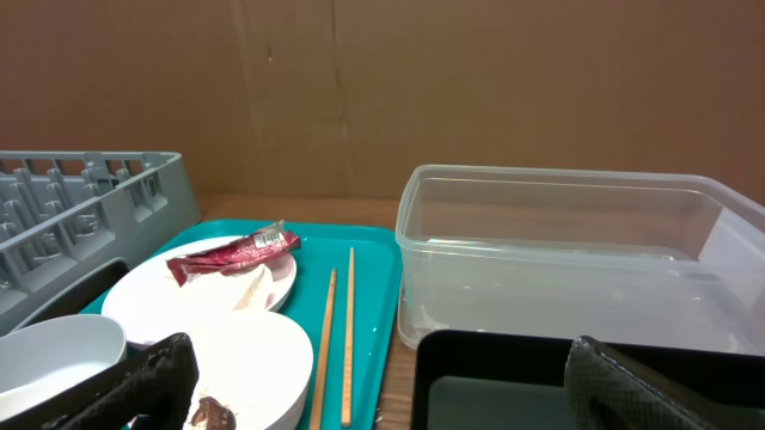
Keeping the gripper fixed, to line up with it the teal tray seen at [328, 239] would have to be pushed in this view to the right.
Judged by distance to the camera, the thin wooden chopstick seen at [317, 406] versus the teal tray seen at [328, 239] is closer.
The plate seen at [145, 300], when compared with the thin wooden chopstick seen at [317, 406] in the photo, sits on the left.
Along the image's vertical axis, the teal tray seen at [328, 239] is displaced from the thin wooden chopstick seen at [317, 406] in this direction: up.
